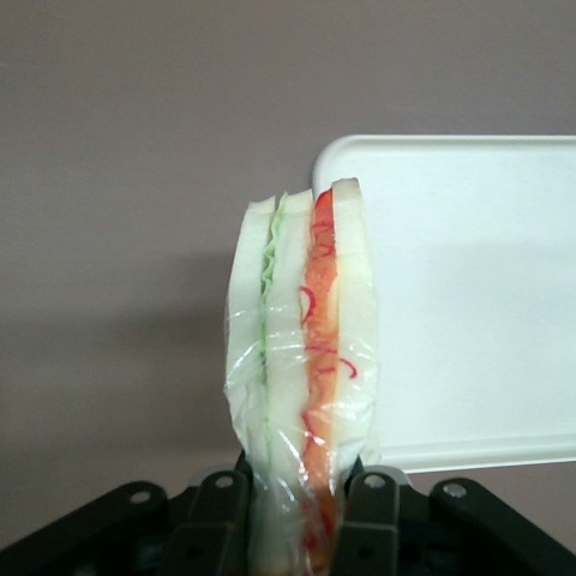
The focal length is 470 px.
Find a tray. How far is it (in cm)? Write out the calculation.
Pixel: (549, 264)
Opposite edges: (517, 137), (517, 463)
Span in the image = 463 - 137 = 326 px
Physical span ≈ 26.9 cm
Depth = focal length · physical span / span in the image = 470 · 26.9 / 326 = 38.8 cm
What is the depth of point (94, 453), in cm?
36.2
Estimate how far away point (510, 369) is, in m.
0.385
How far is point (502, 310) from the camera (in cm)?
37.9
